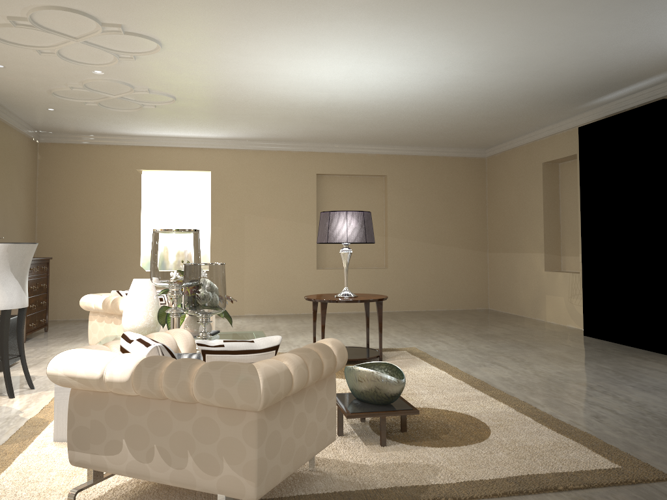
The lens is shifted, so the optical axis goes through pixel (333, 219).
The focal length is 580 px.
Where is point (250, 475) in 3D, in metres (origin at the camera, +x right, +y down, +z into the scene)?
(-0.24, 0.74, 1.67)

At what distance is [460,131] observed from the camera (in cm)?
729

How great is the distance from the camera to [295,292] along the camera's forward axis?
7.93 m

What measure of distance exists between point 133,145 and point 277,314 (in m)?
2.95

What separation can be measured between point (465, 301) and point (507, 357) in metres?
3.71

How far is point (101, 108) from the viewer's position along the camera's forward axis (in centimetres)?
606

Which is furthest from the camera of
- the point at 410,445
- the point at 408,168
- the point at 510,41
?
the point at 408,168

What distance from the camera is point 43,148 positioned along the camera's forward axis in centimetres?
738

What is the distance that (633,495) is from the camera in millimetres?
2085

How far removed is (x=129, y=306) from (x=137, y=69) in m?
2.10

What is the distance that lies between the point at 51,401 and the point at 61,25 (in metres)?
2.39

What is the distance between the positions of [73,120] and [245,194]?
2.31m

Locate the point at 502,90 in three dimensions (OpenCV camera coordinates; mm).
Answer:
(1575, -1202, 5376)

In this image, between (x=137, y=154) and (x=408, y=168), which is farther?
(x=408, y=168)

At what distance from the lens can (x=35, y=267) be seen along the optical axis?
5866 millimetres

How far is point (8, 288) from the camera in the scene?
352cm

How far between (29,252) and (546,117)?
5350 mm

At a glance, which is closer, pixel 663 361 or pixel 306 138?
pixel 663 361

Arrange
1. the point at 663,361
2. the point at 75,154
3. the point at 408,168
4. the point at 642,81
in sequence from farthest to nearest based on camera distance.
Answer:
1. the point at 408,168
2. the point at 75,154
3. the point at 642,81
4. the point at 663,361

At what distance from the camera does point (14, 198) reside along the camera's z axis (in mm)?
6534

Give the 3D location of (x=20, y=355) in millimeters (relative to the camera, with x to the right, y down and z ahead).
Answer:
(-1994, 871, 3674)

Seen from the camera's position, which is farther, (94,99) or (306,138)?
(306,138)

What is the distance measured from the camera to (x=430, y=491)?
6.84 ft
